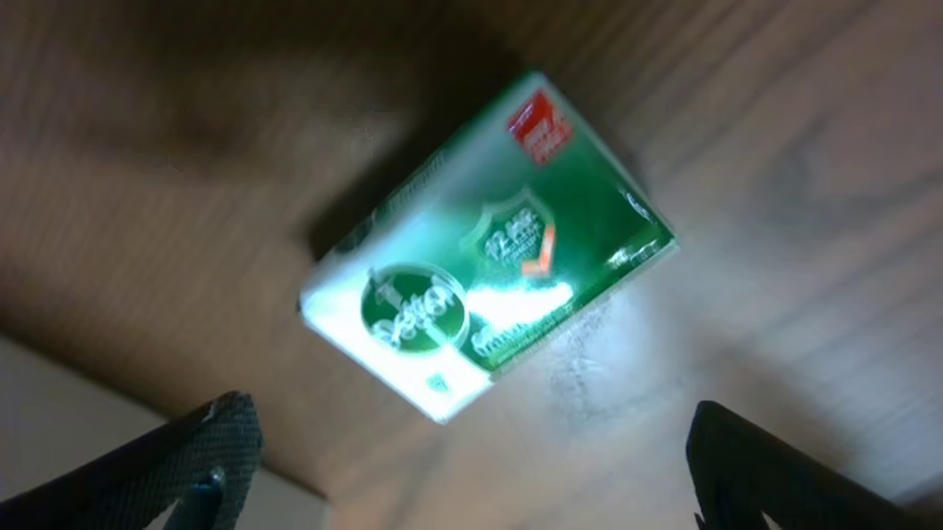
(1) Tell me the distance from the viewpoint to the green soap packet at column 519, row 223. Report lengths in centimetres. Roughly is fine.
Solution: 11 centimetres
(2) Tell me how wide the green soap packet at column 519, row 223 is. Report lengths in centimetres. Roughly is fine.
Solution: 5 centimetres
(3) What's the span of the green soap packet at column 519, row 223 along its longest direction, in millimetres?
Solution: 84 millimetres
